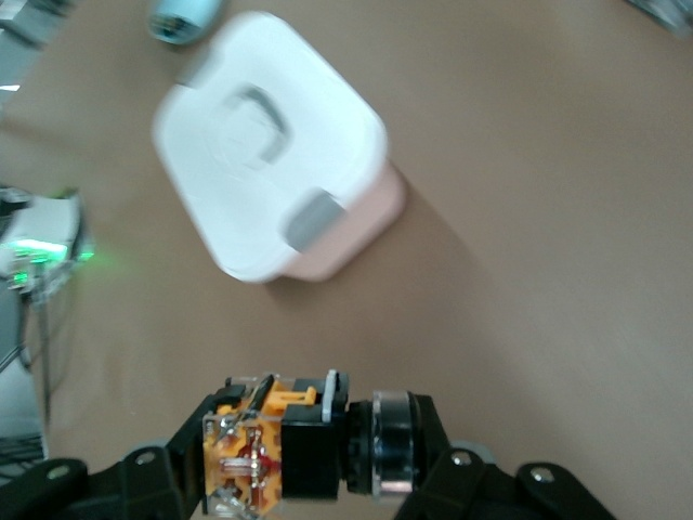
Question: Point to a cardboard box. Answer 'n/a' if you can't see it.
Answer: n/a

